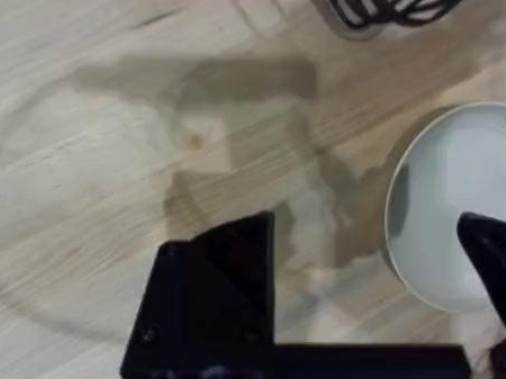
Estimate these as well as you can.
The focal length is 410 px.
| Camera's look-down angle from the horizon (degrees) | 78 |
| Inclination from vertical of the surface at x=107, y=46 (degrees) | 90 |
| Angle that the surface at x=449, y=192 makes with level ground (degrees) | 3 |
